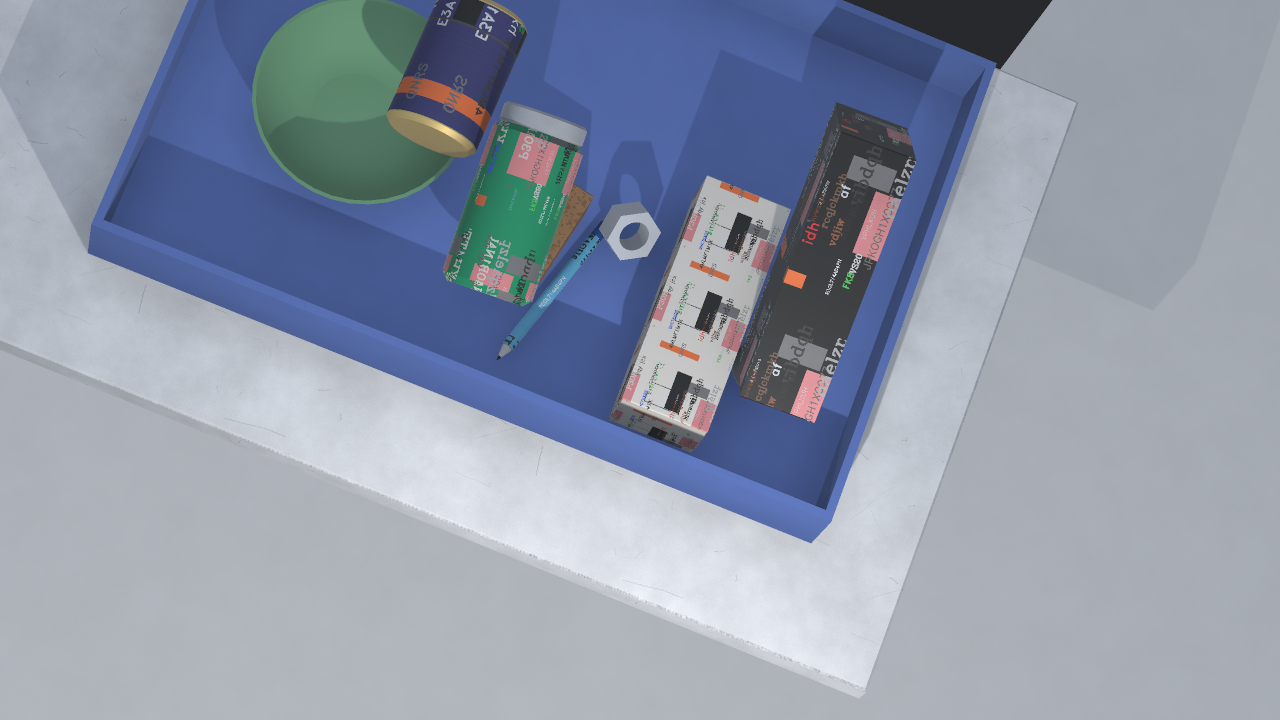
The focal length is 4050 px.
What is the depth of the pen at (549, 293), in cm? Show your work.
Actual size ≈ 13.1 cm
Edge pixels: (497, 359), (599, 232)
Apparent size = √((599 - 497)² + (359 - 232)²) = 163 px
Depth = focal length × actual size / apparent size = 4050 × 13.1 / 163 = 325.5 cm
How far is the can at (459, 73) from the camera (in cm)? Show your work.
Actual size ≈ 7.3 cm
Edge pixels: (413, 54), (501, 92)
Apparent size = √((501 - 413)² + (92 - 54)²) = 96 px
Depth = focal length × actual size / apparent size = 4050 × 7.3 / 96 = 308.0 cm
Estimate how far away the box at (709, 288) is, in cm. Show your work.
Actual size ≈ 20.4 cm
Edge pixels: (653, 437), (747, 191)
Apparent size = √((747 - 653)² + (437 - 191)²) = 263 px
Depth = focal length × actual size / apparent size = 4050 × 20.4 / 263 = 314.1 cm
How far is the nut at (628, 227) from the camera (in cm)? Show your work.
Actual size ≈ 4.9 cm
Edge pixels: (614, 205), (646, 256)
Apparent size = √((646 - 614)² + (256 - 205)²) = 60 px
Depth = focal length × actual size / apparent size = 4050 × 4.9 / 60 = 330.8 cm
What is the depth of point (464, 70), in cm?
306.2
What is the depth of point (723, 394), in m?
3.153
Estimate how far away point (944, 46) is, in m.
3.183
